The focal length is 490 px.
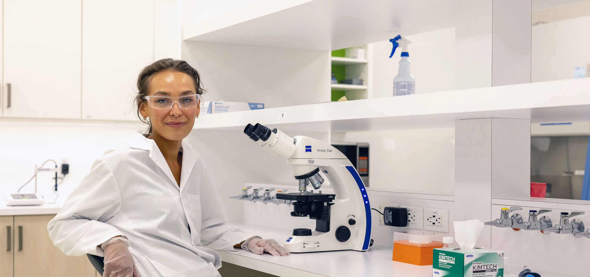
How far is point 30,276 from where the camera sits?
118 inches

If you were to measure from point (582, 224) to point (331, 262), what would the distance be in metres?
0.73

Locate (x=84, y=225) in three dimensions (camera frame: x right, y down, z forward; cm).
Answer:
(-59, 24, 136)

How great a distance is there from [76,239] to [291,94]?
1.58 metres

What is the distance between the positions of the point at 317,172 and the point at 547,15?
325 centimetres

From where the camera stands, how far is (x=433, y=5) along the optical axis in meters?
1.65

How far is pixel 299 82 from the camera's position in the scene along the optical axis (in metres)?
2.74

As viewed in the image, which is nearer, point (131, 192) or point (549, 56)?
point (131, 192)

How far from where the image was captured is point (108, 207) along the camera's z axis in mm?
1436

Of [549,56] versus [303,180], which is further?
[549,56]

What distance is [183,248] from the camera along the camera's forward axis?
1.55m

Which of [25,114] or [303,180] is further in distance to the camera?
[25,114]

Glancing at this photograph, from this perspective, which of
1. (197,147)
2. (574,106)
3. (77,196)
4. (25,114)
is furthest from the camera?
(25,114)

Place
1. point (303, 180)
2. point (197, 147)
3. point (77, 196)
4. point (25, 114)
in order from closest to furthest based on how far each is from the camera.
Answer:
point (77, 196) → point (303, 180) → point (197, 147) → point (25, 114)

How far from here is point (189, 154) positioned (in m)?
1.71

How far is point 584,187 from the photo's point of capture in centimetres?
270

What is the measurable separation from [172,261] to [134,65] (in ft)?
8.21

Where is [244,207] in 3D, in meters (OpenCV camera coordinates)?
(-0.27, 0.37, 2.62)

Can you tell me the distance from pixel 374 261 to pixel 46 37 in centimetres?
291

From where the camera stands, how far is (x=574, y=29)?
3.81m

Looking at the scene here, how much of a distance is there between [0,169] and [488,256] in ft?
11.5

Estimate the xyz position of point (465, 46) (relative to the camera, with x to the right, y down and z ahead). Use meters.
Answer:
(0.57, -0.31, 1.63)

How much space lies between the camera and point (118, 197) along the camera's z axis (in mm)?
1453
